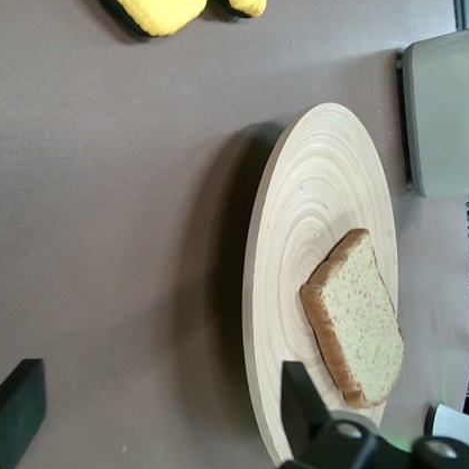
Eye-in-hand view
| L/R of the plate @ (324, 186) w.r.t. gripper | right |
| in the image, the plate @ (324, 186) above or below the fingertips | above |
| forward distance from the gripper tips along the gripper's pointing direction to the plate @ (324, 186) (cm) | 22.8 |
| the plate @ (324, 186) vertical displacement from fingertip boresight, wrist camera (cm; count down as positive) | -7.6 |
